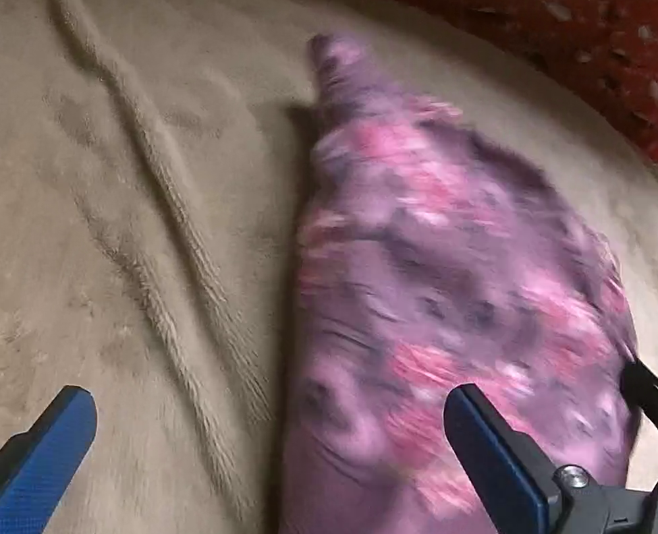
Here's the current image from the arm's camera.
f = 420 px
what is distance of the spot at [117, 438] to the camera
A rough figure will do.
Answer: 13 cm
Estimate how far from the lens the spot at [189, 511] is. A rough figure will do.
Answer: 13 cm
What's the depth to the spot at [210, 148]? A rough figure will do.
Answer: 18 cm
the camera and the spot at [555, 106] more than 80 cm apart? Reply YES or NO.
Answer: NO
